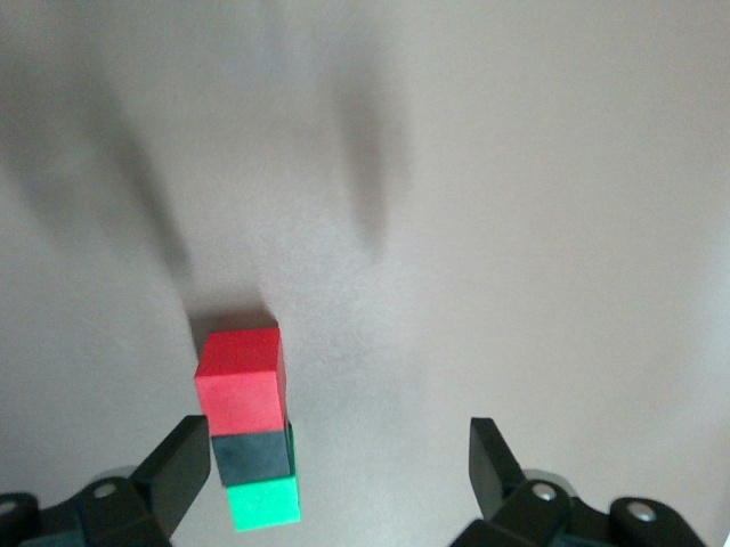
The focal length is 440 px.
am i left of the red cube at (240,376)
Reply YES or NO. NO
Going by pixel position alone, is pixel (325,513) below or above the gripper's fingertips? below
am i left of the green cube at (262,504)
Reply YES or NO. NO
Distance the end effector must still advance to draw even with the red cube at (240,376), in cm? 1.3
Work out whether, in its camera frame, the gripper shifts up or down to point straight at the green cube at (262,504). down
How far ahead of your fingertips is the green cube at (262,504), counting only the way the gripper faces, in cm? 3.4
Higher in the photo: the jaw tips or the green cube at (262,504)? the jaw tips
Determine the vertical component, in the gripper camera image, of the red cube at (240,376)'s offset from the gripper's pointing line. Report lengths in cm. up: 2.2
